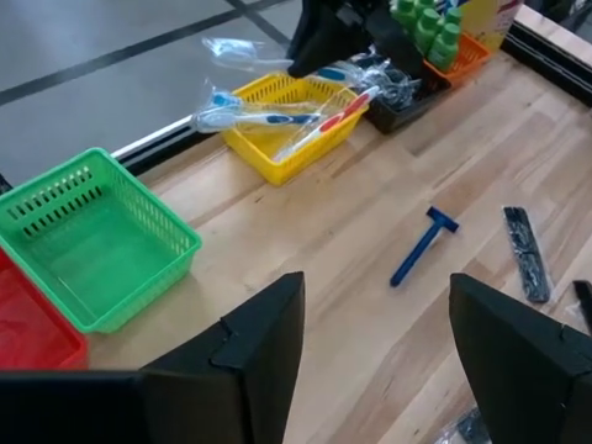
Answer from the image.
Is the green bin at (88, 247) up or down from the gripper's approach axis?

down

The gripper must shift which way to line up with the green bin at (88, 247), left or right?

left

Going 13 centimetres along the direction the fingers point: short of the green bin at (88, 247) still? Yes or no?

yes

